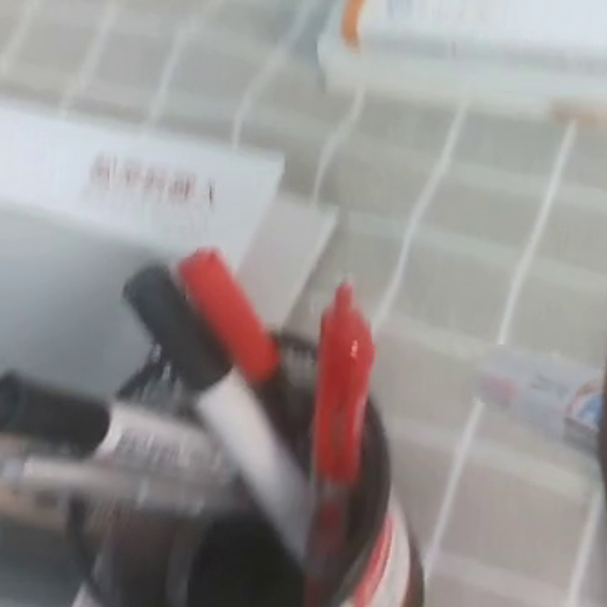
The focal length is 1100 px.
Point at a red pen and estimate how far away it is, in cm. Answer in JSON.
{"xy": [345, 334], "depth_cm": 29.2}
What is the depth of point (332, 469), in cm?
30.9
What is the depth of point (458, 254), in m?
0.443
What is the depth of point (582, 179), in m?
0.452
